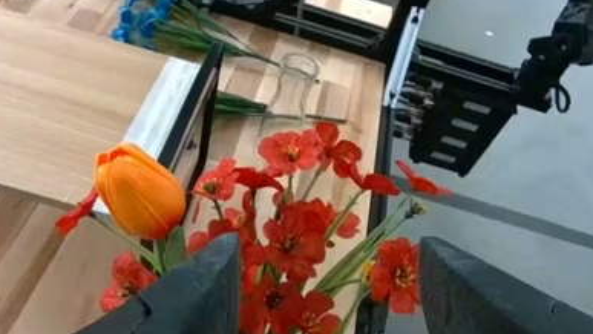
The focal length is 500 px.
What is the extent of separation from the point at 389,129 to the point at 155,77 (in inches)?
14.41

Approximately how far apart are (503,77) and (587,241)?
49.90 inches

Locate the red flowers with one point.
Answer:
[296,241]

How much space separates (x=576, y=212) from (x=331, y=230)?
1.942 meters

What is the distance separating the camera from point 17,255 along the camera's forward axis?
481 millimetres

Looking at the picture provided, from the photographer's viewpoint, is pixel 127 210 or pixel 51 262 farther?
pixel 51 262

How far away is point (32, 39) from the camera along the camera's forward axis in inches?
18.47

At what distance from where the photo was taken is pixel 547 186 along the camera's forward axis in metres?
1.938

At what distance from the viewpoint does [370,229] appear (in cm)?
59.8

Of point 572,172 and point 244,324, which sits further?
point 572,172

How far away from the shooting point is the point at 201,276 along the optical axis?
8.2cm

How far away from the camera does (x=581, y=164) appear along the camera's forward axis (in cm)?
206.8

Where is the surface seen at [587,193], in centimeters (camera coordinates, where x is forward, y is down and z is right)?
(196.5, 10.7, 115.5)

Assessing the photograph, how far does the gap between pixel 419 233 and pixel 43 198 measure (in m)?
1.423

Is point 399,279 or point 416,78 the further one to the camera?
point 416,78

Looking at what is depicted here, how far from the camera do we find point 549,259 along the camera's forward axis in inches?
67.04

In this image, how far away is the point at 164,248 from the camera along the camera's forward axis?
0.741ft

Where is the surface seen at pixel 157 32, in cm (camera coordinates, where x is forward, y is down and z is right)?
(74.6, -20.1, -21.0)
